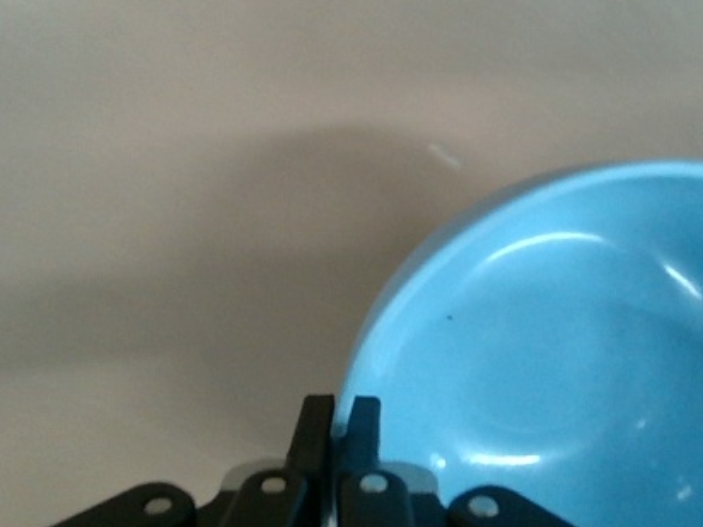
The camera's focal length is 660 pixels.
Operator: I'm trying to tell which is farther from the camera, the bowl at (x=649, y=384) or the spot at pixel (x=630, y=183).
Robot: the bowl at (x=649, y=384)
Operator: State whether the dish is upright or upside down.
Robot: It is upright, with its inside facing up.
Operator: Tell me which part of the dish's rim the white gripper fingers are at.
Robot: The fingers are black; they're at its left rim.
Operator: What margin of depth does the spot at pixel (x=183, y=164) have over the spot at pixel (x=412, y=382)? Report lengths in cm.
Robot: 4.2 cm
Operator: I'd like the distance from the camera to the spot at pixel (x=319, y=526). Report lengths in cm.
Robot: 13.6 cm
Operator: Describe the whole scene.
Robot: A shiny, rounded blue dish sits at the right on a pale, plain surface, partly cut off by the edge of the view. A black gripper reaches up from the bottom, with its fingers at the dish's rim. A soft shadow falls across the surface to the left.
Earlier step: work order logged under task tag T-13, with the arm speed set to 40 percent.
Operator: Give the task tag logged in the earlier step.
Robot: The task tag logged was T-13.
